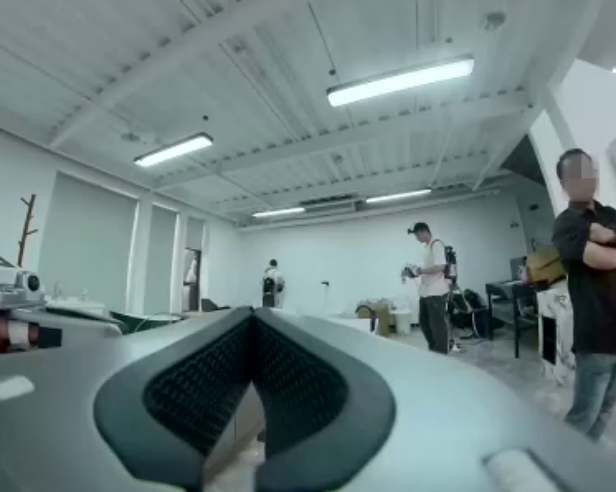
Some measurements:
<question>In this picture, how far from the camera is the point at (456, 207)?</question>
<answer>roughly 4.616 metres</answer>
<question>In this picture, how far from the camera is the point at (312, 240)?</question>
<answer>roughly 5.318 metres</answer>
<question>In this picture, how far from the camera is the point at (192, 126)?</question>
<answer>roughly 2.350 metres</answer>
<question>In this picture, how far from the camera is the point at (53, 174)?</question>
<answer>roughly 2.146 metres</answer>
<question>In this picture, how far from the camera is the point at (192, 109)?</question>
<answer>roughly 2.065 metres</answer>
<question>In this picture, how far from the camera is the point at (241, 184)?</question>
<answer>roughly 4.284 metres</answer>
